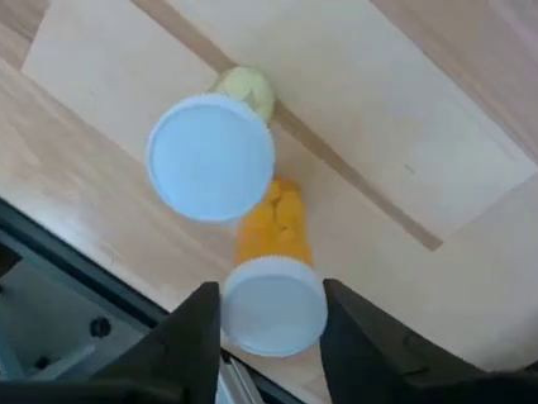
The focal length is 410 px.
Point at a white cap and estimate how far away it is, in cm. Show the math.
Location: (275, 302)
Edges: (222, 306), (325, 306)
Size in pixels = 325 - 222 = 103 px
True size ≈ 2.4 cm
Depth = focal length · true size / size in pixels = 410 · 2.4 / 103 = 9.6 cm
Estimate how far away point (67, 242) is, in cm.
18.0
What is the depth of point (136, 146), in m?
0.150
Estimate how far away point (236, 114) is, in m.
0.074
